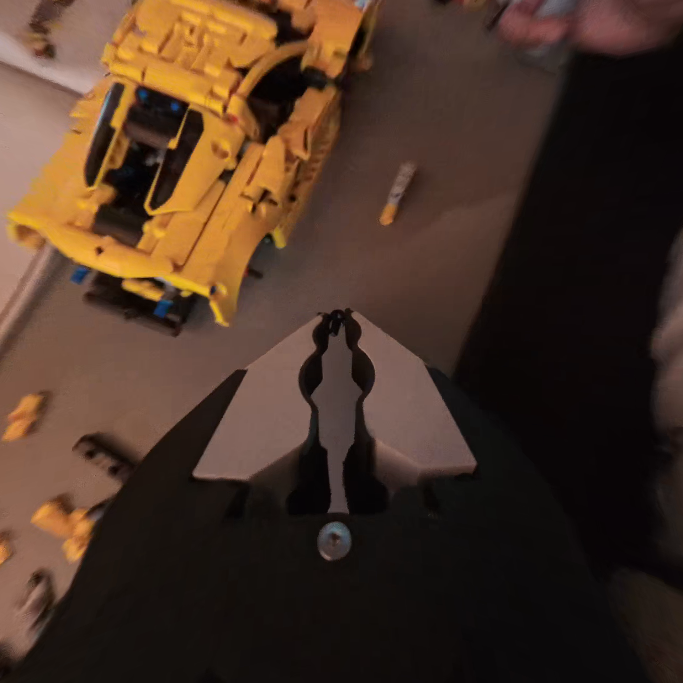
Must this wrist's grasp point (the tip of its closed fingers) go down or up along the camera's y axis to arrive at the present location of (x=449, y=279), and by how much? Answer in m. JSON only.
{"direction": "up", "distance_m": 0.028}

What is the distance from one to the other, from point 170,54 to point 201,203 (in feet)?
0.232

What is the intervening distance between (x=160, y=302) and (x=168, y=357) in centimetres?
4.0

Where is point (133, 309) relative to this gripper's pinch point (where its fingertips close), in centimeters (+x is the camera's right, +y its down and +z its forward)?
(-12.0, -0.4, 1.3)

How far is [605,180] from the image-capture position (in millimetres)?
191

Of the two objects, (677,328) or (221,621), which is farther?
(677,328)

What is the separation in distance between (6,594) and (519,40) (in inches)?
18.39

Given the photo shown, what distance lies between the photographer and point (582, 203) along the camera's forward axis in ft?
0.617

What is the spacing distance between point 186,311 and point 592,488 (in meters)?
0.238

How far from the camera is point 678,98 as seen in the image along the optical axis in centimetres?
20.4

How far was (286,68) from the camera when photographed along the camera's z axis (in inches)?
6.62

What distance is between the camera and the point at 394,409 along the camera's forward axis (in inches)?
3.16

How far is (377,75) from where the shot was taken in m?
0.226

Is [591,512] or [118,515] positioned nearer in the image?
[118,515]

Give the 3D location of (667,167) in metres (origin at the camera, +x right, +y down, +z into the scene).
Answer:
(0.218, -0.117, 0.191)

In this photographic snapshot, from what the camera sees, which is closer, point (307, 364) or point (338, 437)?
point (307, 364)

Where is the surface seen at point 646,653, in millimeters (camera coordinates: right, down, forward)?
(128, 131, 120)

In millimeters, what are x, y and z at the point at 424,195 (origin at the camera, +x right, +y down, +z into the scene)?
(60, -106, 207)

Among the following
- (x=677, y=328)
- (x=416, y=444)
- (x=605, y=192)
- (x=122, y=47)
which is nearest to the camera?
(x=416, y=444)

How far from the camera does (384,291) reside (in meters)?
0.191

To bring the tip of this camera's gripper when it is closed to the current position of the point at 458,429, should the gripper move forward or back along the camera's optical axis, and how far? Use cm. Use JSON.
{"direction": "back", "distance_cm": 7.8}

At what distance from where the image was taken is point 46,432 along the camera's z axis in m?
0.163

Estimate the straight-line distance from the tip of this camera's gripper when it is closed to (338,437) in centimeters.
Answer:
7.4

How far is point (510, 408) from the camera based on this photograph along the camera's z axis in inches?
6.24

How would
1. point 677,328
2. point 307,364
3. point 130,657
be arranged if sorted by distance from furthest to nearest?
point 677,328
point 307,364
point 130,657

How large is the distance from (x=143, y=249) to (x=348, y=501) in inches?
6.61

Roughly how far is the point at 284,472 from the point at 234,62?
0.183m
